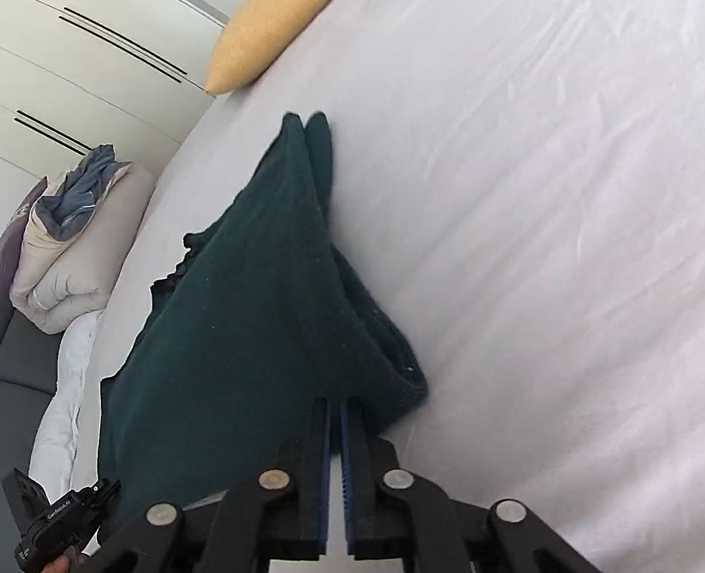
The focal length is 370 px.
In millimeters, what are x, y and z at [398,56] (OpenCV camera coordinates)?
(41, -199, 273)

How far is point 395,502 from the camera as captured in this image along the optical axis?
0.070 metres

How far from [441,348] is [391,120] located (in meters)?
0.161

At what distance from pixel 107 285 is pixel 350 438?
1.314 meters

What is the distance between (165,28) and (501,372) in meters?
2.608

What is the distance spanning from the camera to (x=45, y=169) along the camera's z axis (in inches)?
76.36

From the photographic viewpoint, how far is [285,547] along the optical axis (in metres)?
0.062

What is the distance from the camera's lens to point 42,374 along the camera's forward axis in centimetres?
116.2

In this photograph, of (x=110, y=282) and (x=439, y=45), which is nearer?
(x=439, y=45)

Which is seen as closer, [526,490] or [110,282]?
[526,490]

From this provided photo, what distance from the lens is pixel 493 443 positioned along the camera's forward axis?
92 mm

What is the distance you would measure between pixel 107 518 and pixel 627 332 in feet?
1.482

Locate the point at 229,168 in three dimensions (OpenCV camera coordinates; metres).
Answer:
(-0.184, -0.180, 0.516)

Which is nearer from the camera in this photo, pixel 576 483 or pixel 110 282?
pixel 576 483

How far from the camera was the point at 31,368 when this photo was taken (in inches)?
44.69

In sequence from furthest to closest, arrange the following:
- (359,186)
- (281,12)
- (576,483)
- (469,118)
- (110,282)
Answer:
1. (110,282)
2. (281,12)
3. (359,186)
4. (469,118)
5. (576,483)

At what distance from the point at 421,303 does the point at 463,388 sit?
40 mm

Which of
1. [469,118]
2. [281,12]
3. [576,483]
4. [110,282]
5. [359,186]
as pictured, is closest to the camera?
[576,483]

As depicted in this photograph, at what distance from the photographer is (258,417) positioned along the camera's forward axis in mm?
178

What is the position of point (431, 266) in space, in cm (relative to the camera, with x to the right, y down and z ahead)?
(3.1, -0.8, 14.3)

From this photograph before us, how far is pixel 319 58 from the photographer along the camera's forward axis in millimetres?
448

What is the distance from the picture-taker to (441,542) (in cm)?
5.6

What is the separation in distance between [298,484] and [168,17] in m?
2.618
